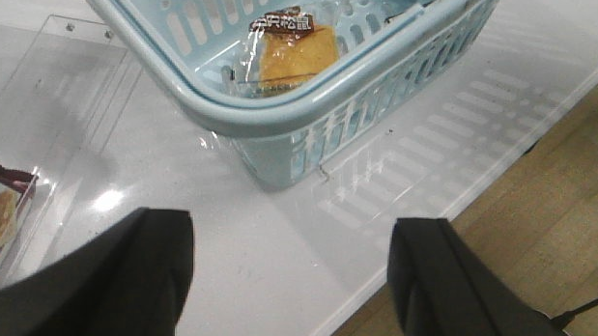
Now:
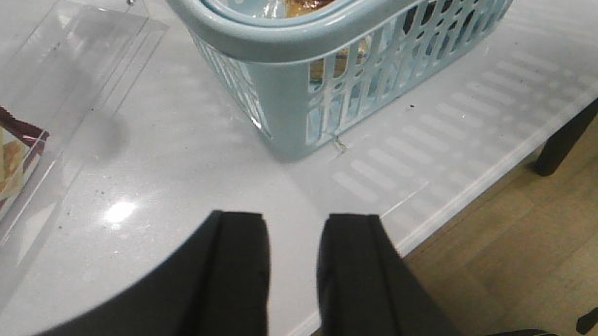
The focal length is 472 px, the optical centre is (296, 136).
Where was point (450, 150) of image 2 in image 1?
[428, 173]
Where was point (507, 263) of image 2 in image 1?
[488, 241]
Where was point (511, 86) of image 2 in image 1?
[484, 106]
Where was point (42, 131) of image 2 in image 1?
[33, 176]
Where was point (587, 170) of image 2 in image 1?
[563, 147]
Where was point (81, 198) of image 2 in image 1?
[76, 240]
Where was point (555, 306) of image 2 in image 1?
[535, 280]
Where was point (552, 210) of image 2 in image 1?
[529, 188]
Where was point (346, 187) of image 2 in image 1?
[332, 216]
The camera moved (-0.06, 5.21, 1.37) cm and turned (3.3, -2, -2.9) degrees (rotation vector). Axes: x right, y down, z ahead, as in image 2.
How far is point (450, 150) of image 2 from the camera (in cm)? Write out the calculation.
In image 1: (428, 173)
Lens distortion: small
With the camera's turn undone = (428, 173) rotated by (-3.3, 2, 2.9) degrees = (444, 208)
Parallax in y = 208 - 150 = 58 px
Pixels from centre = 208 - 136 = 72 px
Depth = (focal length * move down - pixels from centre * move ahead) / parallax = (472 * 5.21 - 72 * 1.37) / 58 = (2459.12 - 98.64) / 58 = 2360.48 / 58 = 40.7 cm
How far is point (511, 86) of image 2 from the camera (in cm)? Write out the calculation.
In image 1: (484, 106)
Lens distortion: small
With the camera's turn undone = (484, 106) rotated by (-3.3, 2, 2.9) degrees = (504, 143)
Parallax in y = 143 - 86 = 57 px
Pixels from centre = 143 - 136 = 7 px
Depth = (focal length * move down - pixels from centre * move ahead) / parallax = (472 * 5.21 - 7 * 1.37) / 57 = (2459.12 - 9.59) / 57 = 2449.53 / 57 = 43.0 cm
